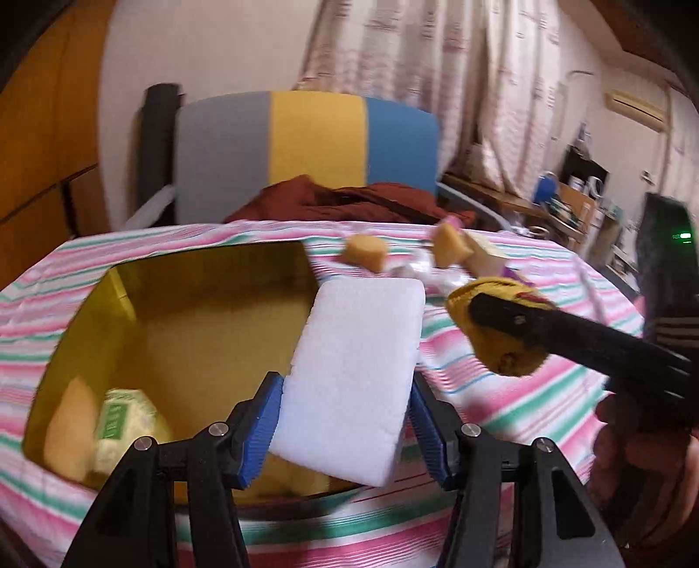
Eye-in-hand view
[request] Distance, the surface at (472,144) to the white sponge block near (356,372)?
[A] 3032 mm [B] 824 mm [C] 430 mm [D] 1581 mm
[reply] D
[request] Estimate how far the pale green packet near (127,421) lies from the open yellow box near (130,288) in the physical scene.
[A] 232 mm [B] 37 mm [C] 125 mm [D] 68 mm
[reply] A
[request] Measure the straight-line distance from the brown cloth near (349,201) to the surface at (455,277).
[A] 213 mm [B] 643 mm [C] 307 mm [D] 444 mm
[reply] D
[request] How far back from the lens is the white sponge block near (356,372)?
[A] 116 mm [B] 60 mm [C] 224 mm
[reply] A
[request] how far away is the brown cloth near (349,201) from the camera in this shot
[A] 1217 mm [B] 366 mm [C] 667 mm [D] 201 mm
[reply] C
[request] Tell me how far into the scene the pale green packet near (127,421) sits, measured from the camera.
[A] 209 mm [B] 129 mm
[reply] B
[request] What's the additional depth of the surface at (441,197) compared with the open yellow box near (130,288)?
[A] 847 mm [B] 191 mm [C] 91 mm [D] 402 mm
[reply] A
